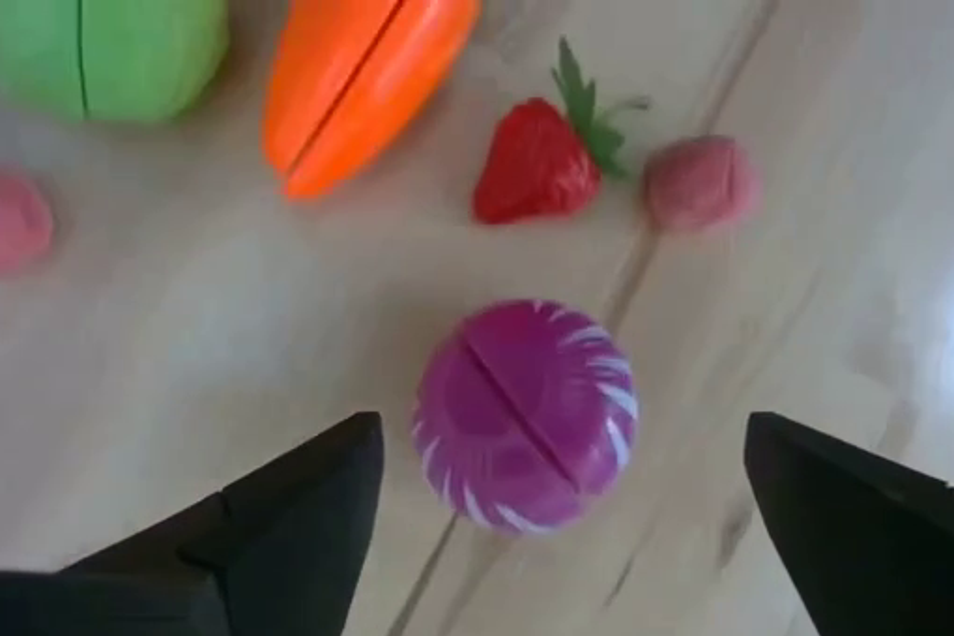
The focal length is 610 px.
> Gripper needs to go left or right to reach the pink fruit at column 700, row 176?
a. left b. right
b
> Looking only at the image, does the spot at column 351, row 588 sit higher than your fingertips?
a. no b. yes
a
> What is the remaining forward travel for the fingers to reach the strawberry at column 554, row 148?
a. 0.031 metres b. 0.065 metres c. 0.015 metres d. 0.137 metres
b
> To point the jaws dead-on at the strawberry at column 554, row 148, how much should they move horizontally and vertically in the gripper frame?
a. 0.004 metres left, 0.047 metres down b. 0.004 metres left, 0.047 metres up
b
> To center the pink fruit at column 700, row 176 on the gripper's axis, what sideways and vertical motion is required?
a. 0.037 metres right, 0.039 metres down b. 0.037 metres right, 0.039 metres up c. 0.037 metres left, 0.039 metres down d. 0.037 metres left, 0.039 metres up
b
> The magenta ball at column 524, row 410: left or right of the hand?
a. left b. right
a
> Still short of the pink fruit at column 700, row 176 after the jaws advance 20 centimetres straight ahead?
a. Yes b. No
b
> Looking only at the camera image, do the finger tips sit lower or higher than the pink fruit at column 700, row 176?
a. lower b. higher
a
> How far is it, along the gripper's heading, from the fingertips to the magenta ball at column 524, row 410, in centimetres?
2.1 centimetres
